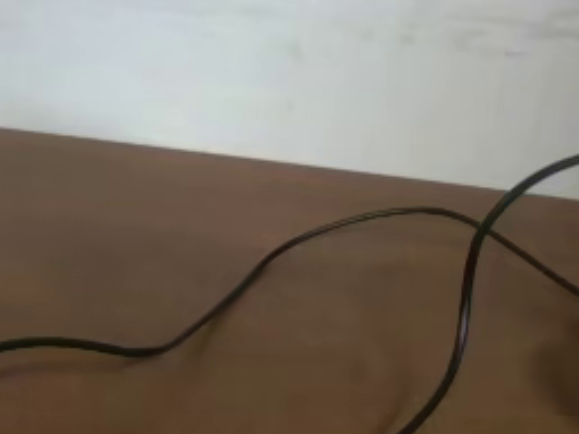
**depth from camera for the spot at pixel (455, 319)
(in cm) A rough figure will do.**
45 cm

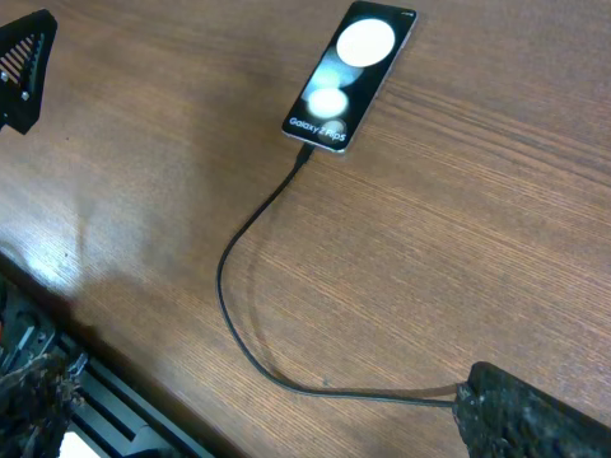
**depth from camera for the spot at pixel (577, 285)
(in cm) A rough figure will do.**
32 cm

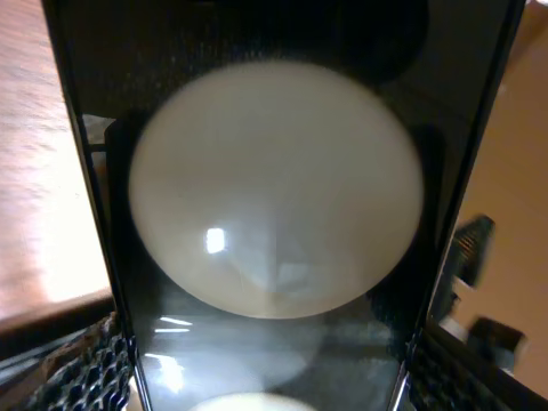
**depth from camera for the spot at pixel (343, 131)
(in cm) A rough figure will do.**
7 cm

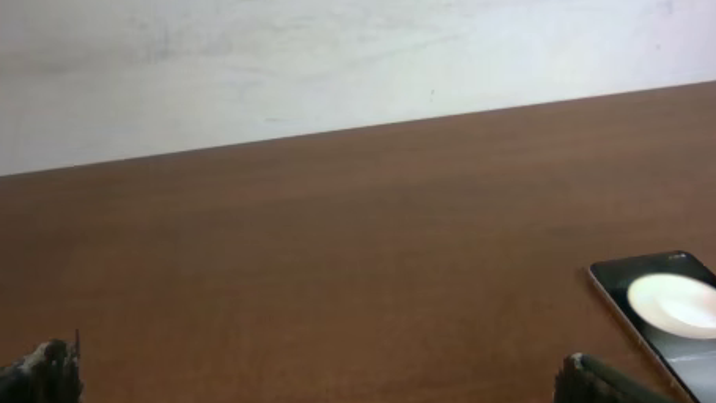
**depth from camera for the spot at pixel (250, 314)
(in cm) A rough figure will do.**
37 cm

